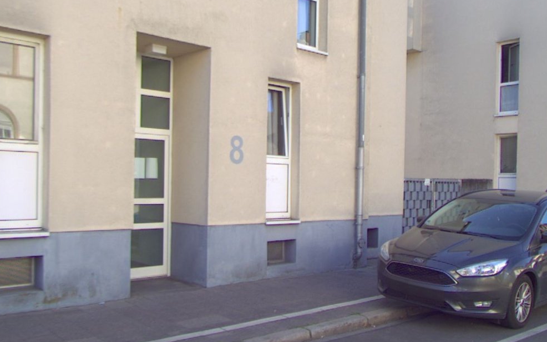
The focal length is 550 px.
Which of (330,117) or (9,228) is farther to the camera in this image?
(330,117)

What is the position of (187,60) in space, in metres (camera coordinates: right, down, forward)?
(-1.28, -1.58, 8.24)

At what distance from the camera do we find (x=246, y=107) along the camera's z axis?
8199 millimetres

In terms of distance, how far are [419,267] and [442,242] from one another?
398mm

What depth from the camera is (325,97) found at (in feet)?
30.5

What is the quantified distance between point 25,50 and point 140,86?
6.72ft

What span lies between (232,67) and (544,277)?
15.9ft

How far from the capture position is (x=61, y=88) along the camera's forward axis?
635 centimetres

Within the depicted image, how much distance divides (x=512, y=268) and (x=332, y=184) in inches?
149

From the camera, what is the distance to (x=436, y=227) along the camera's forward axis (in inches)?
284

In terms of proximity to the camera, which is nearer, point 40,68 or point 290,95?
point 40,68

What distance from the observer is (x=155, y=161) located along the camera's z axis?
831 centimetres

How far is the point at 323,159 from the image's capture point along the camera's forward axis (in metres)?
9.32

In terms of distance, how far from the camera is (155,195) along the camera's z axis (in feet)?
27.2

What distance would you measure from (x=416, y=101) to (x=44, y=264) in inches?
602

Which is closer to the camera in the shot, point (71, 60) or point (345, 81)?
point (71, 60)

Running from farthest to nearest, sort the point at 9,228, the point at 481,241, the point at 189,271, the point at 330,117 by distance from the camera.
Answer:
the point at 330,117 → the point at 189,271 → the point at 481,241 → the point at 9,228

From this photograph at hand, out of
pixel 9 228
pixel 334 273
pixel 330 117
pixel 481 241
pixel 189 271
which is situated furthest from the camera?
pixel 330 117

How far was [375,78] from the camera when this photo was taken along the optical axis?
1120 cm

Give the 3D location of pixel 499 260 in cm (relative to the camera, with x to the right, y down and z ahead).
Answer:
(248, 95, 611)

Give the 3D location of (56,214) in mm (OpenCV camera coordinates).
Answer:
(-2520, 487, 6308)

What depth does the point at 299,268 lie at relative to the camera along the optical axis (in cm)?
889

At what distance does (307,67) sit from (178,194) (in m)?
2.89
